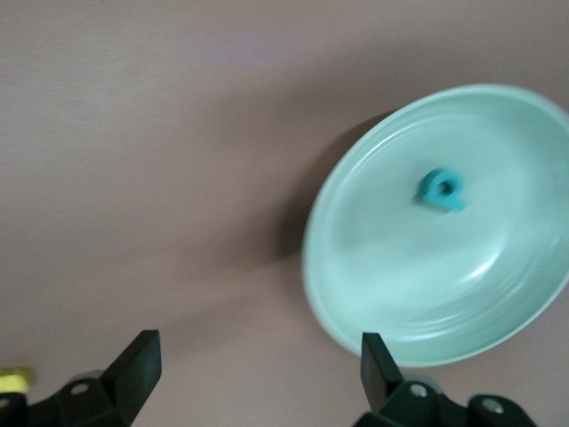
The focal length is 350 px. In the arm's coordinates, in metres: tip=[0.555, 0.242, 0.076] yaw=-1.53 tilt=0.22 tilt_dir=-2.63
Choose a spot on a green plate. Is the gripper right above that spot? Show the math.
Green plate: pixel (382, 294)
Where the gripper would land: (257, 263)
Gap right in the picture ≈ 0.091 m
Gap up in the picture ≈ -0.029 m
Picture right, in the arm's axes = (cos(yaw), sin(yaw)) = (cos(-1.53), sin(-1.53)) = (0.041, -0.999)
Picture up, in the arm's axes = (-sin(yaw), cos(yaw)) = (0.999, 0.041)
Move = gap right × picture right + gap up × picture up = 0.091 × (0.041, -0.999) + (-0.029) × (0.999, 0.041) = (-0.025, -0.092) m
Target = tip + move = (0.555, 0.242) + (-0.025, -0.092) = (0.530, 0.150) m
Distance to move = √((-0.025)² + (-0.092)²) = 0.095 m
Lined up (within 0.02 m)? 0.095 ≥ 0.02, so no
